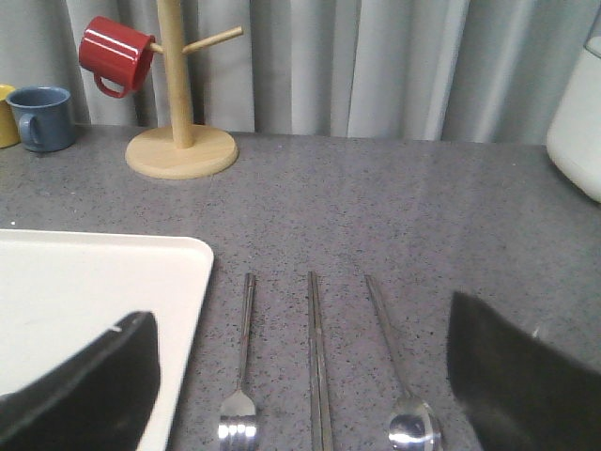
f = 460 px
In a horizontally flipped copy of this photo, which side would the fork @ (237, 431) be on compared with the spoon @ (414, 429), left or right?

right

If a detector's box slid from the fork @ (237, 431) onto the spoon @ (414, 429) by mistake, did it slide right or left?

right

